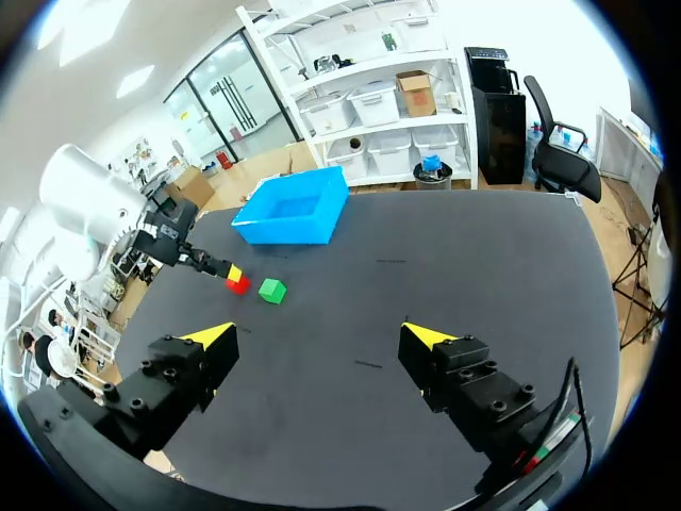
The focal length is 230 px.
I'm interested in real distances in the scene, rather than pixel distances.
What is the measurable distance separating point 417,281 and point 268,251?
12.20 inches

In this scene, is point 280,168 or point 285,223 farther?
point 280,168

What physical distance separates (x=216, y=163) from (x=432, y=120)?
4.250 m

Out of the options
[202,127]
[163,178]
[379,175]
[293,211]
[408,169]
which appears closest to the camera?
[293,211]

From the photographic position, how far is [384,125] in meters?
1.189

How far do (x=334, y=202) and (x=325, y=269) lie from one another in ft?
0.452

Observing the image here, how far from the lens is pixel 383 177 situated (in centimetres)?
152.8

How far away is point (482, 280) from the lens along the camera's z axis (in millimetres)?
252

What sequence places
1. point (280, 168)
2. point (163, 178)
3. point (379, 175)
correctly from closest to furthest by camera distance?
point (379, 175) → point (280, 168) → point (163, 178)

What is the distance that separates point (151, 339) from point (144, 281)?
3067mm

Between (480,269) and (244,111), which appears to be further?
(244,111)

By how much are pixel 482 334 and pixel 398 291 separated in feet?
0.437

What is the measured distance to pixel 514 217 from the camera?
0.934ft

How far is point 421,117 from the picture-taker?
108.6cm

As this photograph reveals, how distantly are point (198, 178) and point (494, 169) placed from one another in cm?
367.3

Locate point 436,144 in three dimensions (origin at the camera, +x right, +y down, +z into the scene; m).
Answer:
(0.696, -0.669, 1.209)

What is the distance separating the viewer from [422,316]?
0.259m

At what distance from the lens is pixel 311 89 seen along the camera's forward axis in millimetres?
1572

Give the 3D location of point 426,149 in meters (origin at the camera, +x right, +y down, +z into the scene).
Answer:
(0.630, -0.638, 1.250)

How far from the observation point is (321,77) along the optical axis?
1118 millimetres

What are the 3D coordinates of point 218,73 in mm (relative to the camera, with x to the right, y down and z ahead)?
(-1872, -2996, 2636)

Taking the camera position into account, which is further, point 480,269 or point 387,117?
point 387,117

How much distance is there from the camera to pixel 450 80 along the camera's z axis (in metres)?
1.129
